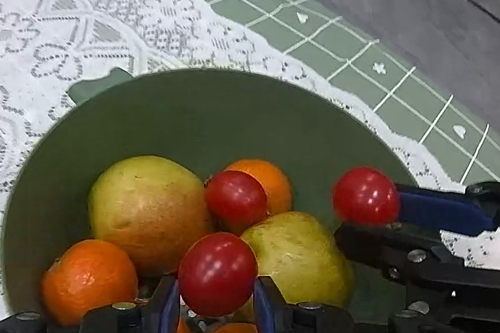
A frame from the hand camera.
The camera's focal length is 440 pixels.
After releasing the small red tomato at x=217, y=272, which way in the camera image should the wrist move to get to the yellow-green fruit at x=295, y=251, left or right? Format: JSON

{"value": "right"}

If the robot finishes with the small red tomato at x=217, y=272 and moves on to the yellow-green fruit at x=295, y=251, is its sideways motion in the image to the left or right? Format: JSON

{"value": "right"}

